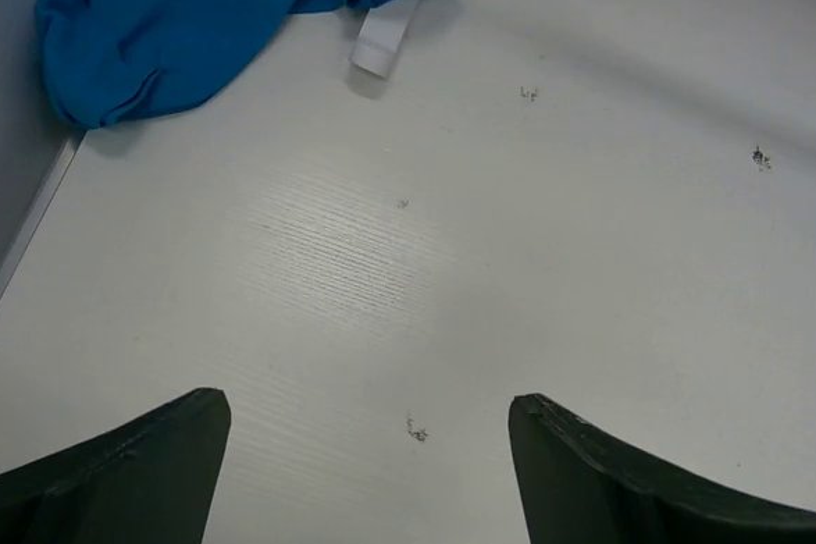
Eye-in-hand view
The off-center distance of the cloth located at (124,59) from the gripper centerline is 17 cm to the left.
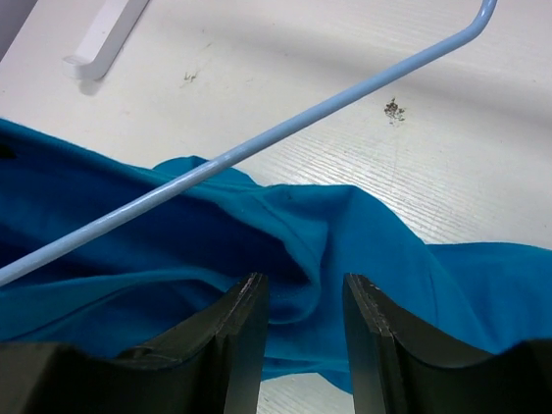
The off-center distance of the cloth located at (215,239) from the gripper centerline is 4 cm to the left.
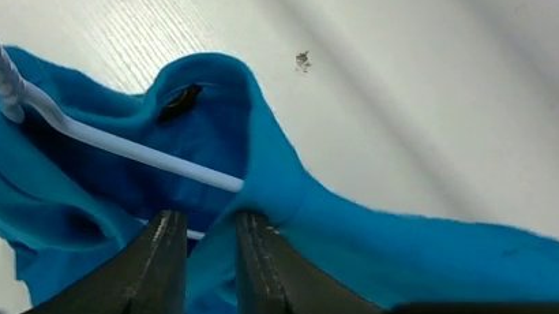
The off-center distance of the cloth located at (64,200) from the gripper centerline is 4 cm to the left.
